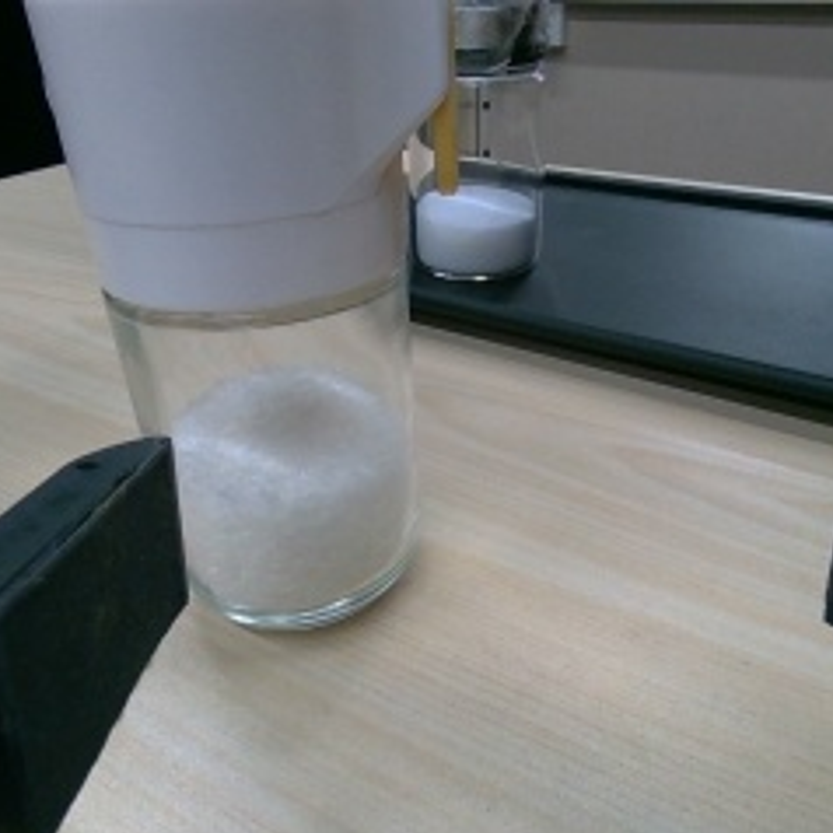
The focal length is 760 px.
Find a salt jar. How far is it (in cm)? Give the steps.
Position in the image: (477, 225)
Edge pixels: (476, 75), (476, 278)
Span in pixels = 278 − 75 = 203 px
Real span ≈ 8.0 cm
Depth = focal length × real span / span in pixels = 760 × 8.0 / 203 = 30.0 cm
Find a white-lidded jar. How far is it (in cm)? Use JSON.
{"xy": [239, 106], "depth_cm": 11.2}
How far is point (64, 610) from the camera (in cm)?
6.9
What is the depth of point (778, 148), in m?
1.51
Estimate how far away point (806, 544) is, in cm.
19.6
